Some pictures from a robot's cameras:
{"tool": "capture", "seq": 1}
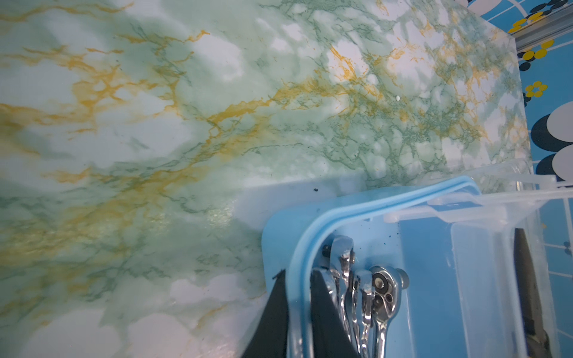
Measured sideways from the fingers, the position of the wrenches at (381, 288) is 7 cm right.
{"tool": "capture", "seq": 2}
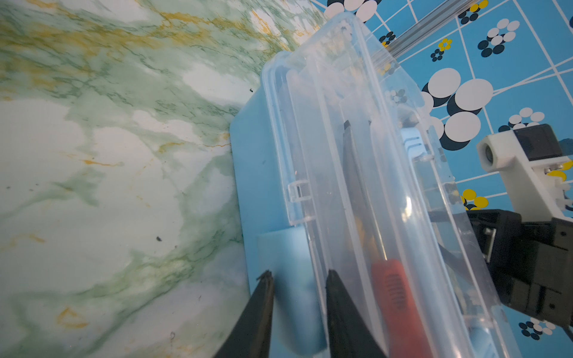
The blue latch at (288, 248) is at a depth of 10 cm.
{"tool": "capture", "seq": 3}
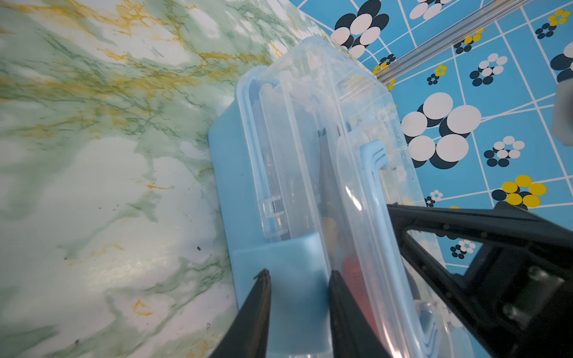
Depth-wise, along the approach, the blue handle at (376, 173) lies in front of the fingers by 4 cm.
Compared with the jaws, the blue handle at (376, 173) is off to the right.
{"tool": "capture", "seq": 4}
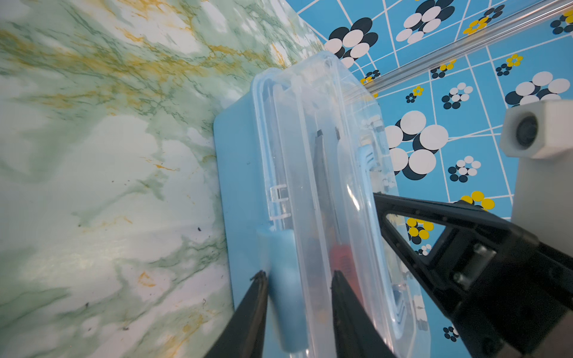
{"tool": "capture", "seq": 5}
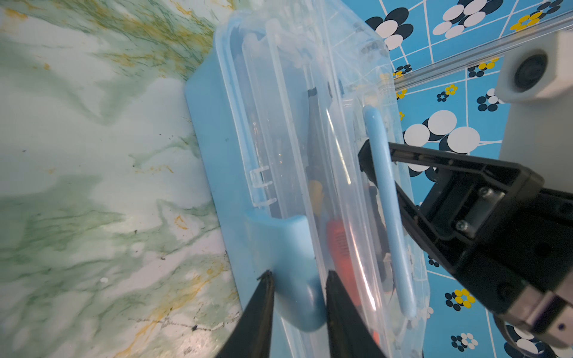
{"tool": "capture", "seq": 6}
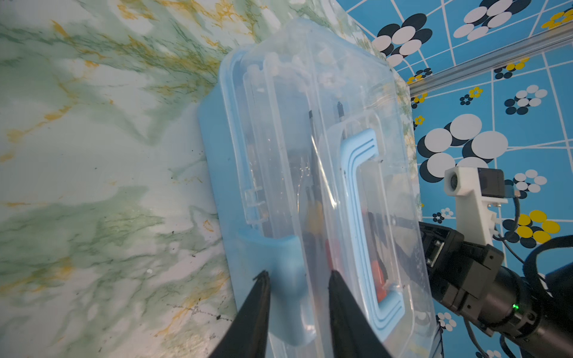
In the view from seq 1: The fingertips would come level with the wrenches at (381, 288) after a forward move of 4 cm.
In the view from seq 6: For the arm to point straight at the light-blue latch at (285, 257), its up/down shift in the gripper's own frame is 1 cm up.
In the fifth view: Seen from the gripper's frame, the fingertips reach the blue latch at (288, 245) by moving 0 cm left, 2 cm up and 0 cm back.
